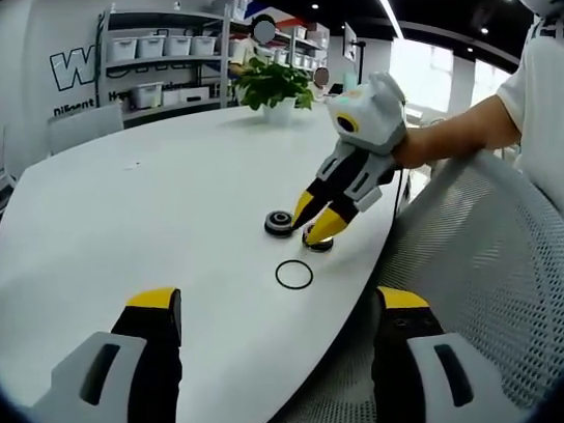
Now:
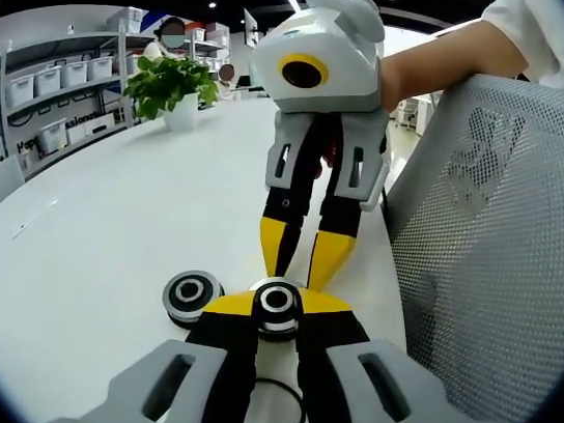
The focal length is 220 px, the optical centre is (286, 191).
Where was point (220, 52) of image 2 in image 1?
[318, 52]
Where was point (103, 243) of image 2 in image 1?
[222, 188]
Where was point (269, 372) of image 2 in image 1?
[299, 258]
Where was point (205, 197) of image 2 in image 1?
[293, 180]
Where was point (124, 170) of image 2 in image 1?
[232, 146]
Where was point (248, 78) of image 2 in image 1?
[341, 86]
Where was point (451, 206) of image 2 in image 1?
[426, 221]
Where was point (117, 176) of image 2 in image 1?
[227, 149]
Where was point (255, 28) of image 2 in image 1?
[354, 41]
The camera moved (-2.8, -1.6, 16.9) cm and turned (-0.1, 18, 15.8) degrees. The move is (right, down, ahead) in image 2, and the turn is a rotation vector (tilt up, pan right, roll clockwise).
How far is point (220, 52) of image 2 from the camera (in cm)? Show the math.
In image 1: (318, 52)
Lens distortion: too large to triangulate
Depth by eye ≈ 387.0 cm
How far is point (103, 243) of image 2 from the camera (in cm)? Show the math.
In image 1: (222, 188)
Lens distortion: too large to triangulate
Depth by eye ≈ 18.2 cm
